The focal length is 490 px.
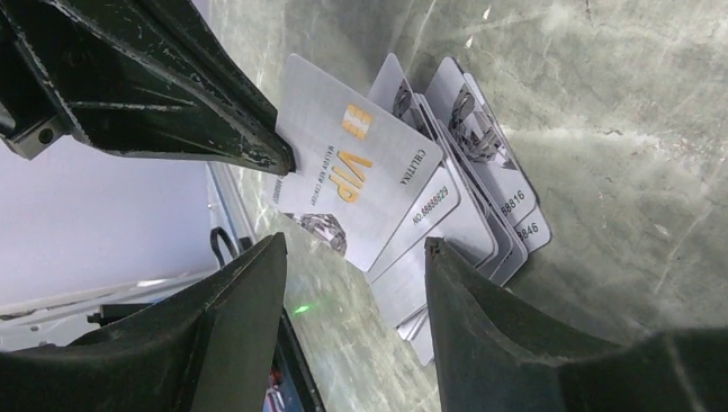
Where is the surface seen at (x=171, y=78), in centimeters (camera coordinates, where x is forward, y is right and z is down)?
(15.6, -6.2, -4.1)

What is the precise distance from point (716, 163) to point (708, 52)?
20mm

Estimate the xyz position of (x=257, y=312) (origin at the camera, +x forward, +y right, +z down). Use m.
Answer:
(0.113, -0.024, 0.024)

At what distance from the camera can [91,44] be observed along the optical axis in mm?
168

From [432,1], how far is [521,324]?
108mm

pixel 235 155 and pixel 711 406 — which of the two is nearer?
pixel 711 406

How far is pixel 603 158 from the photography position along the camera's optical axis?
105 mm

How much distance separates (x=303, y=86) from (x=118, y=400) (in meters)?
0.114

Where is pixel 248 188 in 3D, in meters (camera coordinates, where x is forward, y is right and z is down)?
(0.467, -0.110, -0.017)

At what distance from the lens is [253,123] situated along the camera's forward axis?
0.167 meters

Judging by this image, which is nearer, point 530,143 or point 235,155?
point 530,143

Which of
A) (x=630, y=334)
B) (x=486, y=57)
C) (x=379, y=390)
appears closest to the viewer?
(x=630, y=334)

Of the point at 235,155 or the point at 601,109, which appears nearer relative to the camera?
the point at 601,109

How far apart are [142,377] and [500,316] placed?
0.056 m

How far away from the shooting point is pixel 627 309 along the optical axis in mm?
108

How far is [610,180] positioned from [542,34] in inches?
1.49

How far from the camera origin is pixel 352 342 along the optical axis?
28.1cm

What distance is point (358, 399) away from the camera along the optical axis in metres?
0.290

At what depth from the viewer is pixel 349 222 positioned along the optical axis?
7.31 inches

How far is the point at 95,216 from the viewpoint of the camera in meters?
0.646

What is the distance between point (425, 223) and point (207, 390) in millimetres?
91

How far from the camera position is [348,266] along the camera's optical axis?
0.861ft

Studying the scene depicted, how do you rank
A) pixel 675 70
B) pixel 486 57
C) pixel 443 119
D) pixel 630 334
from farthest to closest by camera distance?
pixel 443 119
pixel 486 57
pixel 630 334
pixel 675 70
